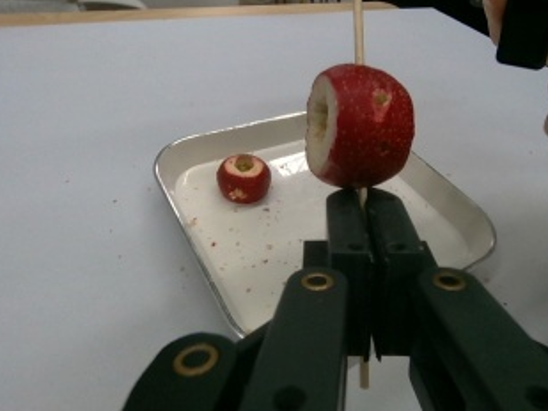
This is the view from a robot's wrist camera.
[INFO] the red cored fruit seen at column 360, row 112 width: 1.0 inches
[INFO] distant one of the tray seen at column 247, row 238, the red cored fruit seen at column 360, row 112: the tray
[INFO] Euclidean distance the red cored fruit seen at column 360, row 112 to the tray seen at column 247, row 238: 5.1 inches
